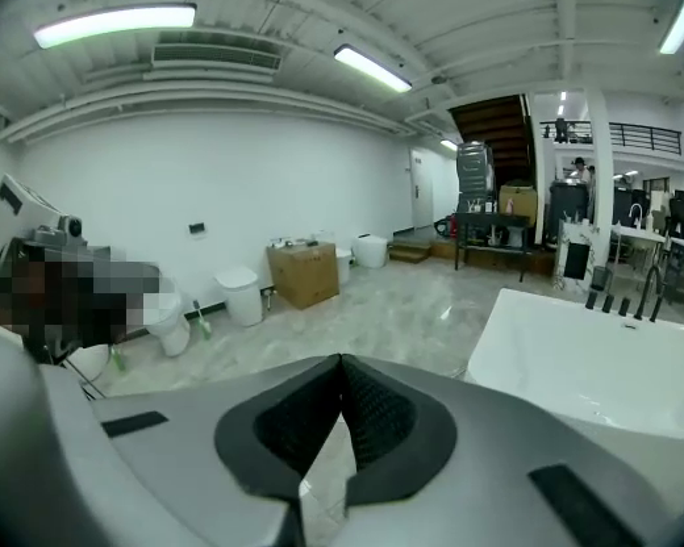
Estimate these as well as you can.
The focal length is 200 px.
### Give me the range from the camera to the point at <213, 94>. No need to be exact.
About 1.4 meters

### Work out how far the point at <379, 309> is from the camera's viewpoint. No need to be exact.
About 2.1 meters

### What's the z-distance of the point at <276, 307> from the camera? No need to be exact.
About 2.3 meters

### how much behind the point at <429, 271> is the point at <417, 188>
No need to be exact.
About 1.8 meters

